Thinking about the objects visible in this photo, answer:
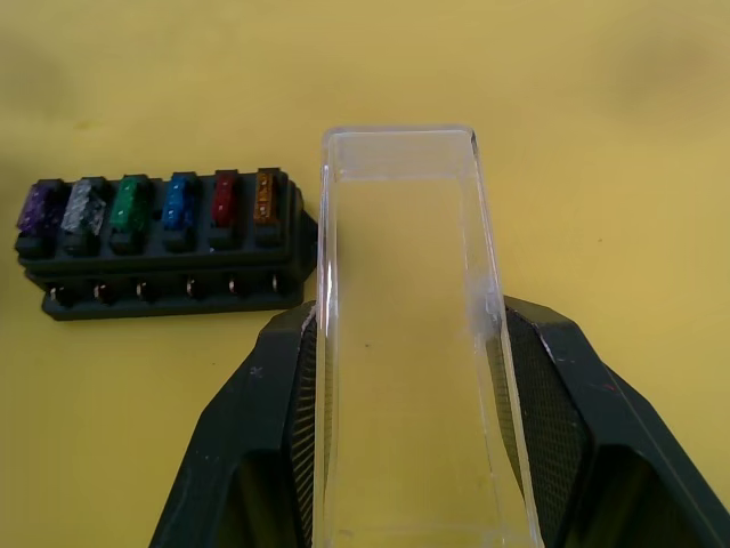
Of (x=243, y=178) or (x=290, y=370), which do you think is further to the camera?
(x=243, y=178)

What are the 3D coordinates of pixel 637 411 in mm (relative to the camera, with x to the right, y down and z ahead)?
(37, 19, 61)

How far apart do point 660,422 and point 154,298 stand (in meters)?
0.15

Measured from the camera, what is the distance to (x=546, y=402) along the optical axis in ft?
0.22

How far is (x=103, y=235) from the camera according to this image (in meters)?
0.15

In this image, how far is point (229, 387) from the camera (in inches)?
2.63

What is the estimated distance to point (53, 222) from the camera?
153 mm

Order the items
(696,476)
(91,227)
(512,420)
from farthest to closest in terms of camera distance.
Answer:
(91,227)
(512,420)
(696,476)

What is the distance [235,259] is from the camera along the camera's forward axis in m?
0.15

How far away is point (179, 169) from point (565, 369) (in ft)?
0.60

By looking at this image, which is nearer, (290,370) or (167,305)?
(290,370)

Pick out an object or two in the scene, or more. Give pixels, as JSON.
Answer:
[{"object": "clear rectangular plastic cover", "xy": [403, 287]}]

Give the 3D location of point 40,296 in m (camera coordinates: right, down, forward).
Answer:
(-0.126, 0.010, 0.172)

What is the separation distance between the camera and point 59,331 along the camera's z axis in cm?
16.4

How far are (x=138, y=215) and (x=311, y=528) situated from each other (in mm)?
123

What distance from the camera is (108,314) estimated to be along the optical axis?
16.2 cm

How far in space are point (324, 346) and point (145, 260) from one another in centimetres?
9.4

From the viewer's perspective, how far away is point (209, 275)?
0.15 m
